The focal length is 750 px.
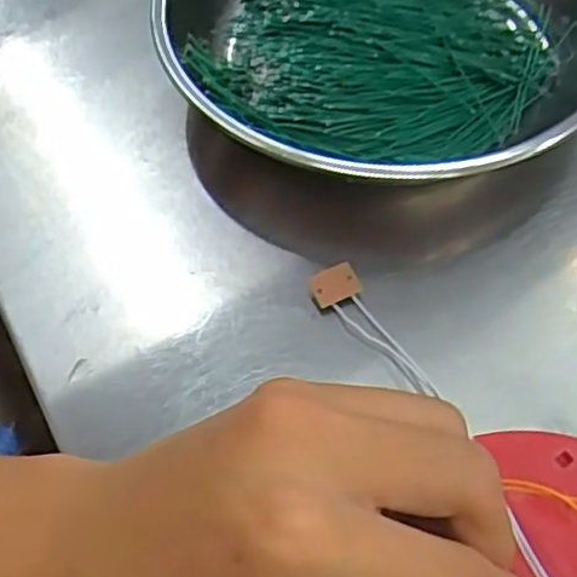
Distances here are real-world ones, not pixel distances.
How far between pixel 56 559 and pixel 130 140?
47.6 centimetres

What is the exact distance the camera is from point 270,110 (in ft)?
0.996

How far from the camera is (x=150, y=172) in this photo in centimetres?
64.8

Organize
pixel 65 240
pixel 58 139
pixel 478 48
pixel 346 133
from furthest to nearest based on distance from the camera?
pixel 65 240 > pixel 58 139 > pixel 478 48 > pixel 346 133

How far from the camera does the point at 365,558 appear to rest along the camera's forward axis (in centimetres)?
15.2

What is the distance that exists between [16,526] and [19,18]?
1.384ft

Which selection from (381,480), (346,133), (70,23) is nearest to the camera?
(381,480)

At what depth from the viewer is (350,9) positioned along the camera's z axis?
0.335 meters

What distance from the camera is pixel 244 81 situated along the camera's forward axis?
1.047 ft

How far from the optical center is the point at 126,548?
17.5cm

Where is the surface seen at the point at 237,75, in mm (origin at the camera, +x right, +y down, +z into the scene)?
(-22, -89, 324)

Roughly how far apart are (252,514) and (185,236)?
0.566 metres

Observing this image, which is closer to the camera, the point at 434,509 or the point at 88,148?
the point at 434,509

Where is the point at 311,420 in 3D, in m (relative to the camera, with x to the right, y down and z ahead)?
(0.005, 0.030, 0.168)

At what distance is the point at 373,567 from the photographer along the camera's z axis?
0.153 metres

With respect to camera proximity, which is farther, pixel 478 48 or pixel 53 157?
pixel 53 157

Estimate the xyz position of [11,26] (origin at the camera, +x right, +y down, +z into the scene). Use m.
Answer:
(-0.196, -0.185, 0.528)

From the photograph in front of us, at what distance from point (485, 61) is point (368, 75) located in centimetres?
5.6

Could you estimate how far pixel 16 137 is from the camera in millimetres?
634

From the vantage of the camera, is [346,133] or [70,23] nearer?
[346,133]

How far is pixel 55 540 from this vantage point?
0.629ft

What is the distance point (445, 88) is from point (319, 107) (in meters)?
0.058

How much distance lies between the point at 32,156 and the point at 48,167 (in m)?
0.017
